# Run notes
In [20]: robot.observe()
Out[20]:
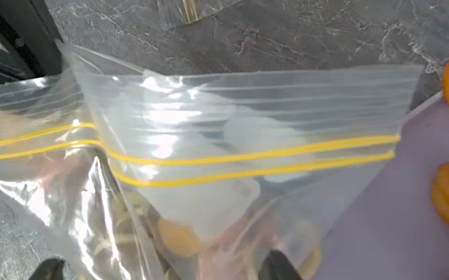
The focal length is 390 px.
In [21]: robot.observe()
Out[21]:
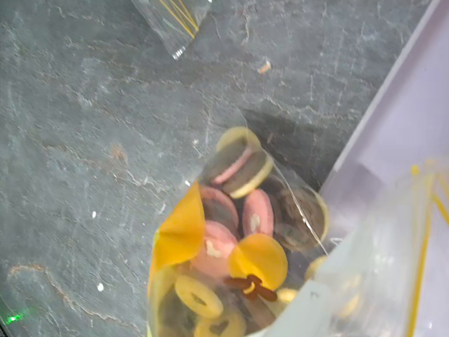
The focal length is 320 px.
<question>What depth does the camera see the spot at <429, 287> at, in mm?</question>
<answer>~146 mm</answer>
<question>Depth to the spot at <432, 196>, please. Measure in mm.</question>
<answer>~145 mm</answer>
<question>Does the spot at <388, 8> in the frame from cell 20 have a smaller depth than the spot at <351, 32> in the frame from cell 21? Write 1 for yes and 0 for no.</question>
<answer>0</answer>
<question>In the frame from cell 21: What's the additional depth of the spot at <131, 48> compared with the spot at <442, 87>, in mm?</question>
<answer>~116 mm</answer>
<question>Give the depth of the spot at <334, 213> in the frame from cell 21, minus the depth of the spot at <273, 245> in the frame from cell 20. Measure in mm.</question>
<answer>40 mm</answer>
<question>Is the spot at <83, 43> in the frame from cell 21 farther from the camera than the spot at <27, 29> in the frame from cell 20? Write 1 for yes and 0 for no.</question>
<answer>1</answer>
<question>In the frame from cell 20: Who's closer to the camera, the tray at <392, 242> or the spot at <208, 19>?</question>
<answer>The tray at <392, 242></answer>
